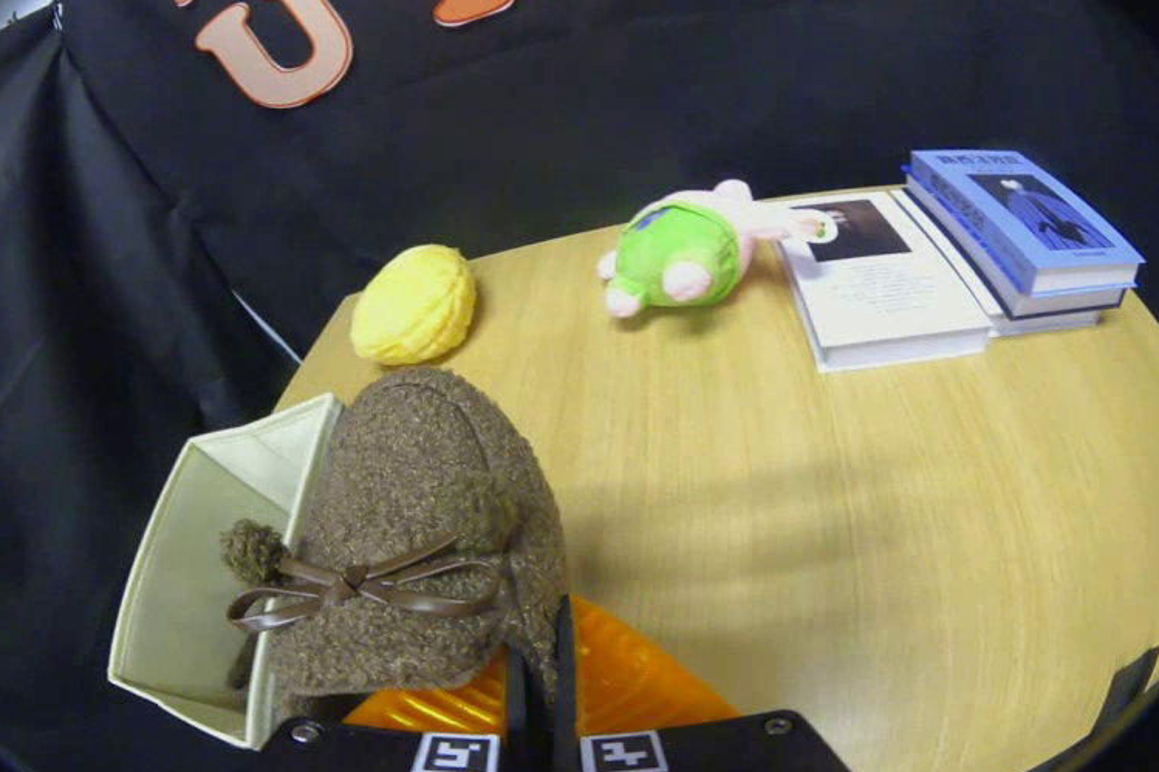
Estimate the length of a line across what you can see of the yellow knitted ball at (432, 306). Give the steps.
Physical span ~ 14.1 cm
Edges: (356, 306), (475, 306)
Span in the image = 475 - 356 = 119 px
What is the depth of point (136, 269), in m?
0.762
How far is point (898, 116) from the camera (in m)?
0.476
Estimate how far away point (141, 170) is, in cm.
72.1
